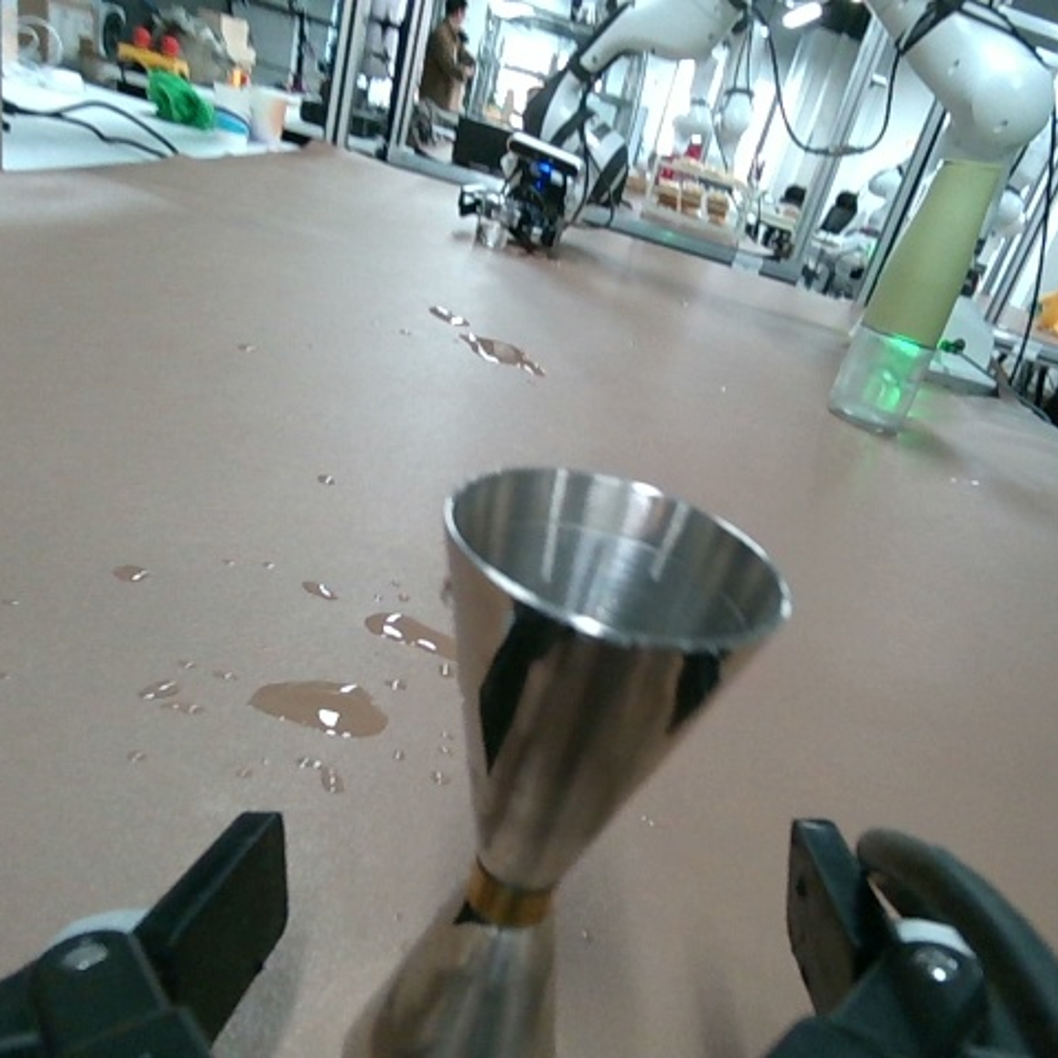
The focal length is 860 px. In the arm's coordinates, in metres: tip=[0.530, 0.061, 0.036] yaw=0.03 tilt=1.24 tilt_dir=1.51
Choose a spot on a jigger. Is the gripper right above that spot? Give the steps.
Jigger: at (611, 605)
Spot straight below the gripper: (537, 861)
Error right in the image ≈ -0.002 m
Error up in the image ≈ -0.007 m (measured parallel to the ground, though from here the point appears above the landing spot)
Image right, in the arm's axes = (cos(yaw), sin(yaw)) = (cos(0.03), sin(0.03)) = (1.000, 0.030)
Image up, in the arm's axes = (-sin(yaw), cos(yaw)) = (-0.030, 1.000)
Move = error right * image right + error up * image up = -0.002 * (1.000, 0.030) + (-0.007) * (-0.030, 1.000) = (-0.002, -0.007) m
New position = tip + move = (0.530, 0.061) + (-0.002, -0.007) = (0.528, 0.054) m
Distance to move = sqrt((-0.002)^2 + (-0.007)^2) = 0.007 m
Lined up (within 0.02 m)? 0.007 < 0.02, so yes
